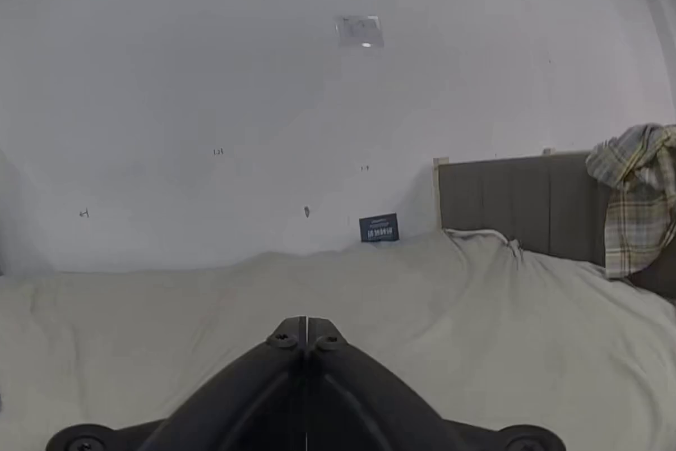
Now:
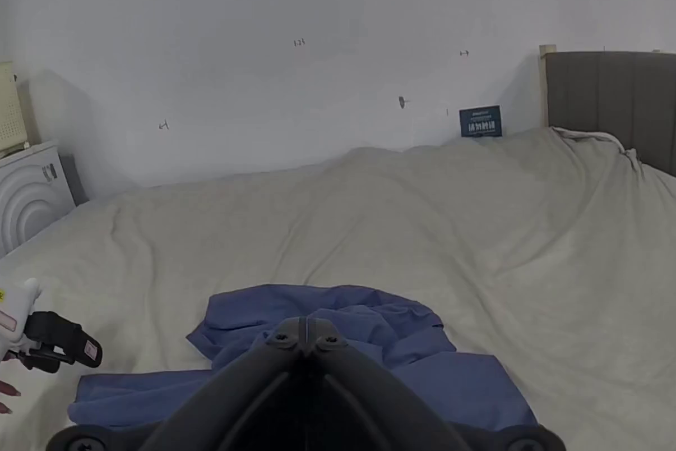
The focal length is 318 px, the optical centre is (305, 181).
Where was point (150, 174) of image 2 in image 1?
[66, 259]
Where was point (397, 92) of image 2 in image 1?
[303, 203]
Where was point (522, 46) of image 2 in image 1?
[417, 159]
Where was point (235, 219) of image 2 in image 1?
[151, 310]
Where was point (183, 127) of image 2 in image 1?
[102, 218]
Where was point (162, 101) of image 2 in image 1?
[85, 190]
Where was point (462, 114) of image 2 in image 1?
[362, 222]
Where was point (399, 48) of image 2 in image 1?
[307, 163]
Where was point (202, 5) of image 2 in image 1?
[135, 104]
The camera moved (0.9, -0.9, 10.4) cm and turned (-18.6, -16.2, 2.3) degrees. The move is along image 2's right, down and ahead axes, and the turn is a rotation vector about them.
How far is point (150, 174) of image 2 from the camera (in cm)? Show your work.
Match in image 1: (66, 259)
Lens distortion: too large to triangulate
Depth by eye: about 135.6 cm
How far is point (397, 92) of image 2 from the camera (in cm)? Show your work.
Match in image 1: (303, 203)
Lens distortion: small
Without the rotation = (303, 203) rotated by (18.6, 16.2, -2.3) degrees = (396, 94)
Disparity in y = 94 - 92 = 2 px, too small to triangulate
Depth by eye: about 111.7 cm
